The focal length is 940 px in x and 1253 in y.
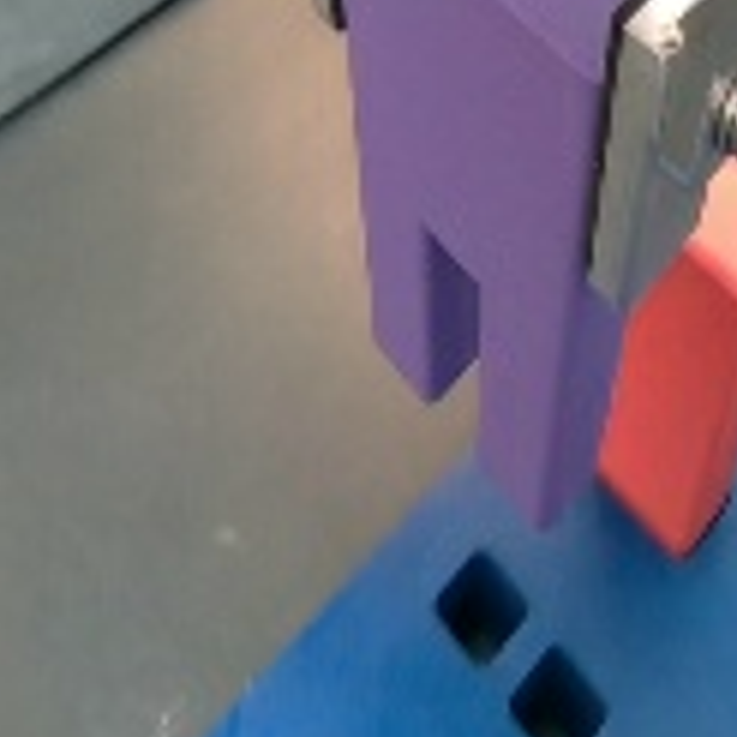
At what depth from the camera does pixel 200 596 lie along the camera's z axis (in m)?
0.358

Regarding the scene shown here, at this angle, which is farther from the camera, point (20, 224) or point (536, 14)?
point (20, 224)

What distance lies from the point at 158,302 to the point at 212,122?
84mm

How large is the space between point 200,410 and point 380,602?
128 mm

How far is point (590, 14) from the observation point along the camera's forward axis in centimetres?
11.2

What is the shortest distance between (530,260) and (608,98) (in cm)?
3.5

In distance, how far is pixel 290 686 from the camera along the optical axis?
288mm

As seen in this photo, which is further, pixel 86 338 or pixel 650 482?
pixel 86 338

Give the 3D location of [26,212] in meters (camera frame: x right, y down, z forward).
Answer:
(-0.159, -0.055, 0.449)

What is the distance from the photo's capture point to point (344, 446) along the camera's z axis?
1.246 feet

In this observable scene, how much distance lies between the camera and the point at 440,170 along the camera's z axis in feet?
0.498

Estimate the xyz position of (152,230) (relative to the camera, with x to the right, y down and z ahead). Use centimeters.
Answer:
(-9.8, -4.8, 43.7)

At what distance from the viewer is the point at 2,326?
1.380 feet

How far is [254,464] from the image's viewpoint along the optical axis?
38.0cm

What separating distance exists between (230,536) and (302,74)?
0.193 m

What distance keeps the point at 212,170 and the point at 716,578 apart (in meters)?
0.273

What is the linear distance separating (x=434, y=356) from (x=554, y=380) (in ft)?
0.144

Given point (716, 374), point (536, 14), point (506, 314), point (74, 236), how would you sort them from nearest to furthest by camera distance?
1. point (536, 14)
2. point (506, 314)
3. point (716, 374)
4. point (74, 236)

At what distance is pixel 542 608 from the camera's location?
0.952 feet

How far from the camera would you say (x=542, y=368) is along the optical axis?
0.159 metres

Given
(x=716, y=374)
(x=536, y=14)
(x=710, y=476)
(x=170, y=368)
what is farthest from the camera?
(x=170, y=368)

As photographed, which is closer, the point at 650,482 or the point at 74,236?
the point at 650,482

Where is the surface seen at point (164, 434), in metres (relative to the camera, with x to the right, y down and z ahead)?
(-0.082, 0.019, 0.390)
